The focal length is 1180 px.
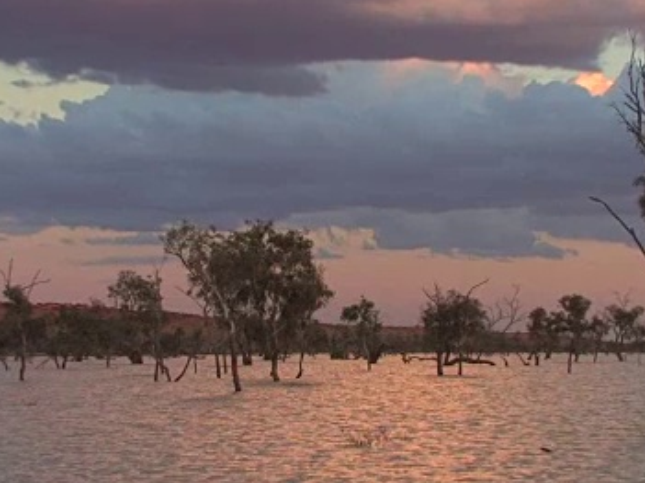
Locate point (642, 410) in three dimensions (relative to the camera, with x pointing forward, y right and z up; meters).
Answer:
(65.12, 17.51, -9.25)

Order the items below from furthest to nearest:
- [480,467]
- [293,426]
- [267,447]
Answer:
[293,426], [267,447], [480,467]

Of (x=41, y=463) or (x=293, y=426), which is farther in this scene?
(x=293, y=426)

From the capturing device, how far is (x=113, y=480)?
34921 millimetres

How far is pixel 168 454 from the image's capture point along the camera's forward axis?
42.0 m

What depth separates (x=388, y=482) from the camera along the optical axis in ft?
110

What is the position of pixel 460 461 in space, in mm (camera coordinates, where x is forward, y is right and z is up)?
(38641, 4477, -7161)

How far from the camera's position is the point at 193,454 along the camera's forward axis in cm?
4170

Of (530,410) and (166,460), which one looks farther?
(530,410)

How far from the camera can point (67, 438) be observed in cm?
4972

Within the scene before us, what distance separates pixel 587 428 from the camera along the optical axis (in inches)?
2047

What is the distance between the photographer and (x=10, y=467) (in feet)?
128

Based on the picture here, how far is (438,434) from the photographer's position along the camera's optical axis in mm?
49106

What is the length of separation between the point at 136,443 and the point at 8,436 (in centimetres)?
790

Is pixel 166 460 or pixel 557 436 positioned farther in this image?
pixel 557 436

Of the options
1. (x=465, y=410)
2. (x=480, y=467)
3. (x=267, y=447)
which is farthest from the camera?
(x=465, y=410)

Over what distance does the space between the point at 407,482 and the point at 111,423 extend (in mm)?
26629

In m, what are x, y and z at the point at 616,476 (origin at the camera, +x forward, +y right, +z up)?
(34.53, 8.53, -6.82)

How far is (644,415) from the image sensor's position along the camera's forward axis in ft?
198

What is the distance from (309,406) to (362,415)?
8.17 m

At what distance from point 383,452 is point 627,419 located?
67.6 feet

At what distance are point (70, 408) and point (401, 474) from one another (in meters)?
38.1

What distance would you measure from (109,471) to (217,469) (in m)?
3.43
